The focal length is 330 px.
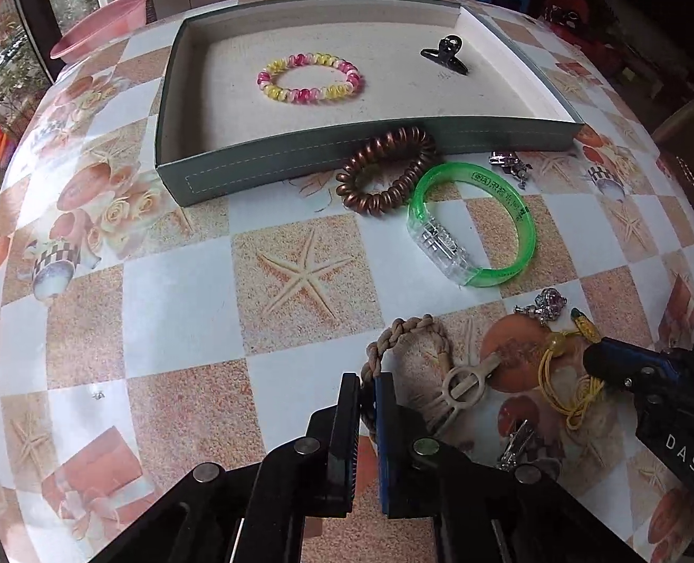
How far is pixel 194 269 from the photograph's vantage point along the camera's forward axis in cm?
15.3

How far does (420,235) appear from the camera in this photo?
160 mm

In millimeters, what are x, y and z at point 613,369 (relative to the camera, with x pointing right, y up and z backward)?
(136, -44, -121)

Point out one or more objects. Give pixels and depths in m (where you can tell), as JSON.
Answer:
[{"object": "yellow sunflower hair tie", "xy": [570, 387]}, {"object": "pink heart brooch", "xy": [545, 303], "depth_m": 0.155}, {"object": "sparkly clip", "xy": [517, 444], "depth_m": 0.129}, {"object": "silver charm", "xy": [510, 163], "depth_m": 0.181}, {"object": "copper coil tie", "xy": [386, 170]}, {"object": "black clip", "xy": [444, 53], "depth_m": 0.219}]

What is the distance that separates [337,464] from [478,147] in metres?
0.202

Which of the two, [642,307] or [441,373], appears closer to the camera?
[441,373]

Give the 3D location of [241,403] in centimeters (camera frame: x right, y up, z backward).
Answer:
(-4.7, -5.3, -13.2)

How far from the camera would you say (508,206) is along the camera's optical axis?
179 mm

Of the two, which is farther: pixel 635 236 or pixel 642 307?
pixel 635 236

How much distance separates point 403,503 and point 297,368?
0.087 metres

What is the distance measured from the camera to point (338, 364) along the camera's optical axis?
14.2 centimetres

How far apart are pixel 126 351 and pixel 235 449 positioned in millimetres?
75

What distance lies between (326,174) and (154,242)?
0.105 m

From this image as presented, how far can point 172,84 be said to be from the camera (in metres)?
0.173

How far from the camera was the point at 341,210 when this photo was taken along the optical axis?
6.75 inches

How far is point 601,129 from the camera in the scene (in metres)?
0.243

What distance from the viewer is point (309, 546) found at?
0.109 meters

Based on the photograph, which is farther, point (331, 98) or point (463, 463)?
point (331, 98)
